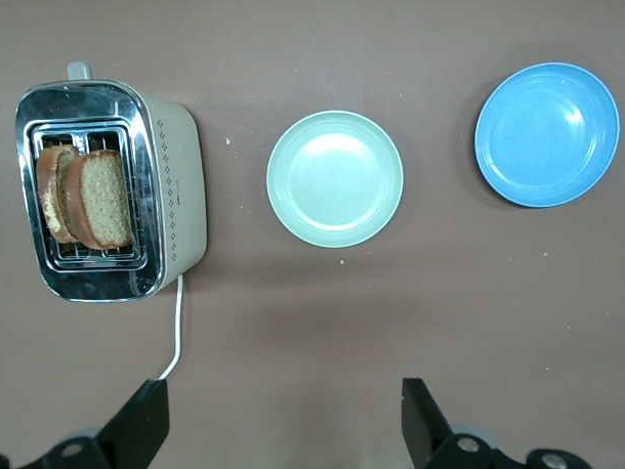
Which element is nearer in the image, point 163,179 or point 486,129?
point 163,179

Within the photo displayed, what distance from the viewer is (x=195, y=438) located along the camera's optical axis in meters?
0.696

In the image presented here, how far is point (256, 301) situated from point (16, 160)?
1.439 ft

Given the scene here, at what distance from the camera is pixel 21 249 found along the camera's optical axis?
0.646 m

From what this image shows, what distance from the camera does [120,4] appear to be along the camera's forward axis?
1.872ft

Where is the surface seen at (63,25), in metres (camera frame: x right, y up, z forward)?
(-0.367, 0.308, 0.580)

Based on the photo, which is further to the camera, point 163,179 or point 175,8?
point 175,8

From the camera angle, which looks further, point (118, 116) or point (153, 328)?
point (153, 328)

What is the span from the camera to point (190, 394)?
2.230 feet

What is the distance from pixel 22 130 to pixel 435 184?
1.742 feet

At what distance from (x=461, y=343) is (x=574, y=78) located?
1.382ft

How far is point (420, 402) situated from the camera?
127mm

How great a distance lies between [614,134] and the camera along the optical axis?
545 mm

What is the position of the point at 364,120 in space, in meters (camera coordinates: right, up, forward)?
(0.073, 0.162, 0.562)

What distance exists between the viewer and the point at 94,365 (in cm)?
67.8

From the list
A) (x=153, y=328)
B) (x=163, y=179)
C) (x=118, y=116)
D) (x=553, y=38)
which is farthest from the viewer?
(x=153, y=328)

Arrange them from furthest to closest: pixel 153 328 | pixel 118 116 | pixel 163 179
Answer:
pixel 153 328, pixel 163 179, pixel 118 116

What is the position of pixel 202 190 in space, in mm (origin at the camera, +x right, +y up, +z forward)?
(-163, 64, 587)

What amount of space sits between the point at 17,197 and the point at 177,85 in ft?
1.048

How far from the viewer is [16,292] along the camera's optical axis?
25.97 inches

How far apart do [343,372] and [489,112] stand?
1.506 ft

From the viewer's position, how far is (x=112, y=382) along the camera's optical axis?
68.2 centimetres

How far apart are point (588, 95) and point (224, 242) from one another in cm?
56.6
